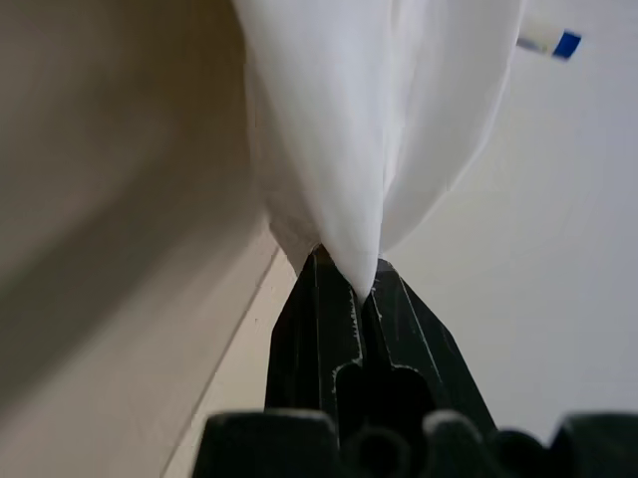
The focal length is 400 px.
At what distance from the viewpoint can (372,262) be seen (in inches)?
2.83

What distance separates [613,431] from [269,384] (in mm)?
44

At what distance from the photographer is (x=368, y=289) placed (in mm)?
69

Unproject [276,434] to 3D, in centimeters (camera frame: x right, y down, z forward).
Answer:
(-0.4, 2.3, 4.7)

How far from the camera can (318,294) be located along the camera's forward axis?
0.219ft

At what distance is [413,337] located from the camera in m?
0.063

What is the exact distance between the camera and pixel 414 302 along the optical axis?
6.8 cm

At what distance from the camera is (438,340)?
6.4 cm

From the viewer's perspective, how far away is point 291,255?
9.8 cm

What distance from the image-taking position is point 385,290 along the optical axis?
0.226 ft

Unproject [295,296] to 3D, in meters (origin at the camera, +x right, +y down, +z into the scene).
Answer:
(-0.003, 0.010, 0.069)

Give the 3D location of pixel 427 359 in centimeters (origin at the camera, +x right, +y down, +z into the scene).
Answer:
(1.7, 1.9, 6.1)

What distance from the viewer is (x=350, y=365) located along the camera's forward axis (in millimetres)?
58
